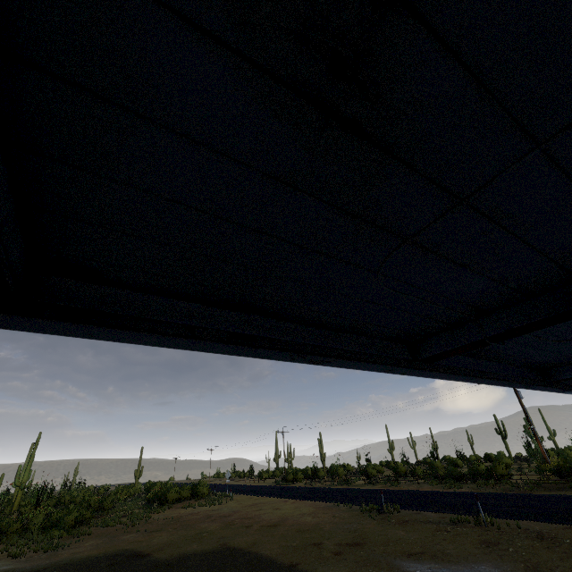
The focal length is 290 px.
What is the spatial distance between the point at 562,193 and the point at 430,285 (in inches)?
35.4

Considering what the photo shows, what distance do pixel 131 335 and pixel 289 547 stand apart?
51.5 ft

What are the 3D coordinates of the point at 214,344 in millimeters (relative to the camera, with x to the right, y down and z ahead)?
(-518, 422, 2061)

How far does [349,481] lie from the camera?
3644 centimetres

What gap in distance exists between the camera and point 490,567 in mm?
8633

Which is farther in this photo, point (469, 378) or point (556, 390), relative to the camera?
point (556, 390)

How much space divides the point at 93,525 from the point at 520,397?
38.1 m

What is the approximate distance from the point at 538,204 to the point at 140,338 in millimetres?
2408

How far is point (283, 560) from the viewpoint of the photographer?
36.4 ft

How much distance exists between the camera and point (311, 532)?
14.9m

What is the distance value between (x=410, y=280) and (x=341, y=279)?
0.51 meters

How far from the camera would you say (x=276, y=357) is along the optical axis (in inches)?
95.7

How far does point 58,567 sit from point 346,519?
14.5m

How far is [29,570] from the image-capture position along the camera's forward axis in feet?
42.6

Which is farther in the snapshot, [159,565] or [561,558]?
[159,565]

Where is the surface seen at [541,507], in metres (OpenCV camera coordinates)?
(13.28, 11.51, 14.88)

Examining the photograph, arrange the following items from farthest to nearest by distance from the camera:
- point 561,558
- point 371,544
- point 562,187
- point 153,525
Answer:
point 153,525 > point 371,544 > point 561,558 > point 562,187

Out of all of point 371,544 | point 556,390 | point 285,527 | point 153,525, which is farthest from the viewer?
point 153,525

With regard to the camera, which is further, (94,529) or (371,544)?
(94,529)

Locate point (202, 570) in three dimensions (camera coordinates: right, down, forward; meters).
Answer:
(-3.16, 10.75, 10.80)

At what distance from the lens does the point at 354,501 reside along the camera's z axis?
71.9 feet

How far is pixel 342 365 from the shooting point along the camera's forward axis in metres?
2.76

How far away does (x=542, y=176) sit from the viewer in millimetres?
1312
